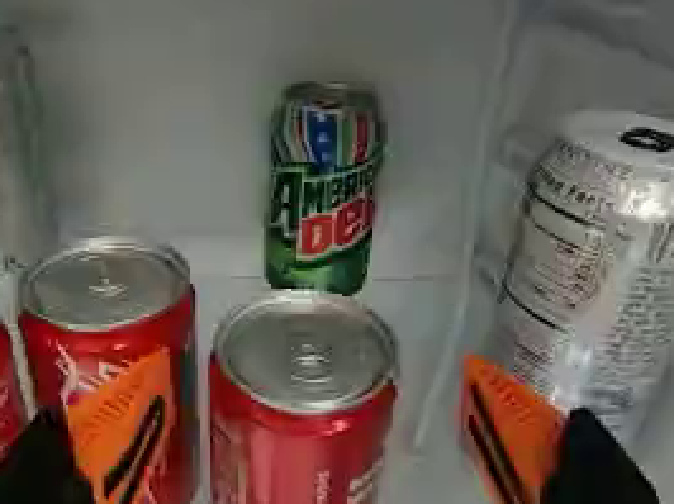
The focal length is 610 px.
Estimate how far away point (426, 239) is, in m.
0.420
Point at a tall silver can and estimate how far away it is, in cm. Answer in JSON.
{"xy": [632, 203], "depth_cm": 18.2}
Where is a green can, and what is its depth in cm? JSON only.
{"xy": [328, 135], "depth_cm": 31.4}
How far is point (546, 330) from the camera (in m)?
0.214
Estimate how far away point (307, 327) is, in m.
0.187
